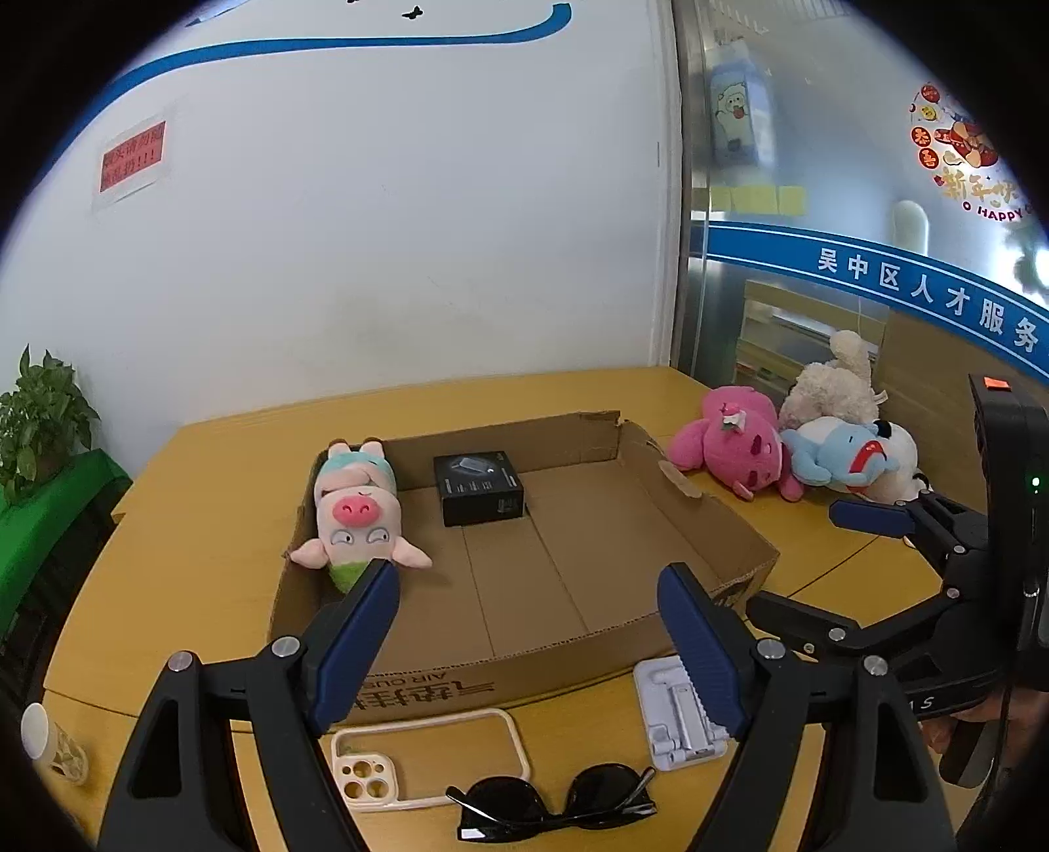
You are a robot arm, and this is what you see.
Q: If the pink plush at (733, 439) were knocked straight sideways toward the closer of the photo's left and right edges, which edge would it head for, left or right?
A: right
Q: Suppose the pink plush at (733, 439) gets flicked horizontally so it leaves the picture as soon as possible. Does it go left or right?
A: right
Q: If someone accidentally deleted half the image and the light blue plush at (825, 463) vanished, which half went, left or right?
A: right
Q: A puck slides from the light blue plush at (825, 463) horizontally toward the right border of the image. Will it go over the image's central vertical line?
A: no
